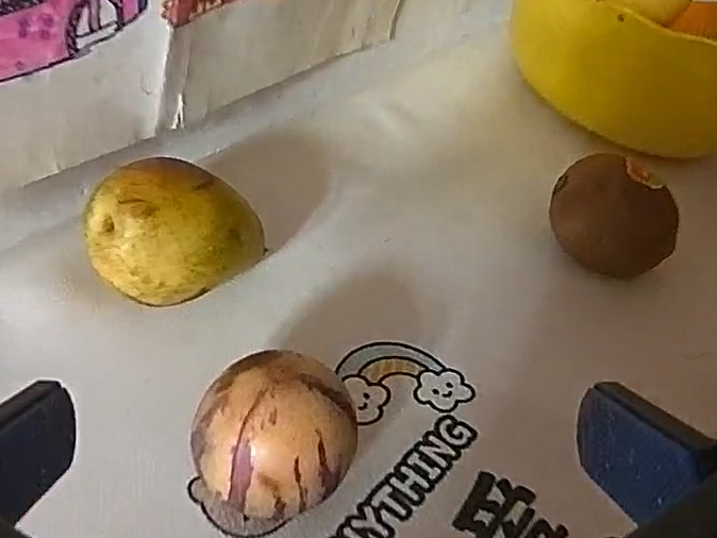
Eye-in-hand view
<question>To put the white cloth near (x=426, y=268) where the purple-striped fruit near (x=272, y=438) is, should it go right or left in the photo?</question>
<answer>Left.</answer>
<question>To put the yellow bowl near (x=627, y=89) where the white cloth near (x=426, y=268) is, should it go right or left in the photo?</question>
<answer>Left.</answer>
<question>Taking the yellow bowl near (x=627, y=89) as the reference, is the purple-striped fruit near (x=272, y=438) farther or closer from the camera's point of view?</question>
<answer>Closer.</answer>
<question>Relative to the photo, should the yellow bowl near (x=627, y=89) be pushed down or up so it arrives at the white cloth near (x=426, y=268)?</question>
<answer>Down.</answer>
